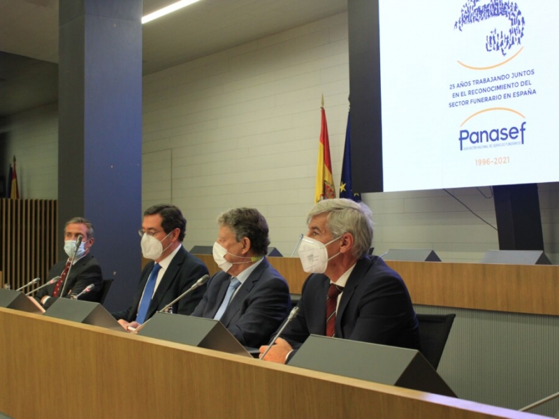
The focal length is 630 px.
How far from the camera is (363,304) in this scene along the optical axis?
2.06 metres

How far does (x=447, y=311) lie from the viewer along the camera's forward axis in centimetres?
362

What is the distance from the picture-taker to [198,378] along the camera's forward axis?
1417 mm

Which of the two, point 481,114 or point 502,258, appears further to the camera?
point 481,114

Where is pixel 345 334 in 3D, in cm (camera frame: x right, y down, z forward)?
(22, 42, 210)

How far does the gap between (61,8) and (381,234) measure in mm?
3512

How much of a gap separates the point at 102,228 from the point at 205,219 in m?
3.22

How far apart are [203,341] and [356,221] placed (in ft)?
2.90

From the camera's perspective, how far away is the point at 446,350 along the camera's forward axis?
3544mm

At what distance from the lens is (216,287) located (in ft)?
9.65

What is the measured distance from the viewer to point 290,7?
6386 mm

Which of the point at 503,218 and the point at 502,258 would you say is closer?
the point at 502,258

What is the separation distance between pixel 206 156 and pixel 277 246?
174 centimetres

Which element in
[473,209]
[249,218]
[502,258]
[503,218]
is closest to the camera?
[249,218]

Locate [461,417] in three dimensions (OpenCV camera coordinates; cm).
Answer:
(27, 31, 95)

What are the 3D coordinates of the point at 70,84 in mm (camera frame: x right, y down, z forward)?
(-1649, -992, 4930)

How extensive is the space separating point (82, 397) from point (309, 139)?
17.2 ft

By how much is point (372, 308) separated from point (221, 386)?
80 cm

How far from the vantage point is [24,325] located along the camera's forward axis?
2115mm

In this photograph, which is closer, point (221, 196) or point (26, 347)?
point (26, 347)

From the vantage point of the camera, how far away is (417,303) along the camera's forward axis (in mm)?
3790

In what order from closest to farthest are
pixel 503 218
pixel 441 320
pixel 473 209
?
pixel 441 320 < pixel 503 218 < pixel 473 209

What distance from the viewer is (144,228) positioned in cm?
349
